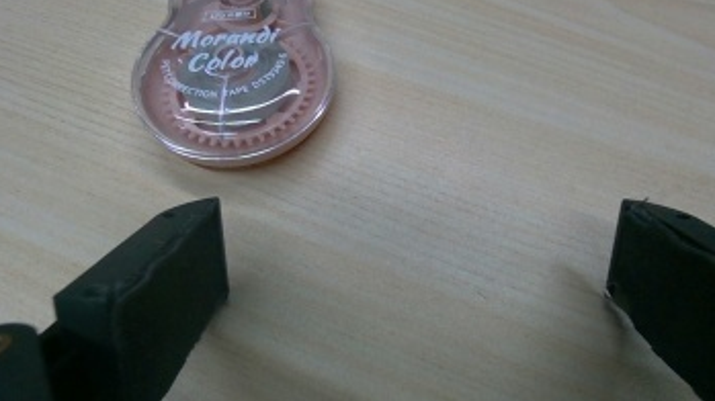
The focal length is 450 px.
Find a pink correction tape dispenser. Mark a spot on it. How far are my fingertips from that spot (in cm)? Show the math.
Where the fingertips would meet: pixel (413, 213), depth ≈ 11.2 cm
Pink correction tape dispenser: pixel (232, 80), depth ≈ 10.8 cm
Forward = object depth - fingertip depth = 10.8 - 11.2 = -0.4 cm
Right of the fingertips ≈ -4.4 cm
Down from the fingertips ≈ -3.3 cm
Total distance = √(forward² + right² + down²) = √((-0.4)² + (-4.4)² + (-3.3)²) = 5.5 cm
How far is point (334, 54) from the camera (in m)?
0.135
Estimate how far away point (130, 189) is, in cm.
11.1
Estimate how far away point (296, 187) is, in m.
0.113
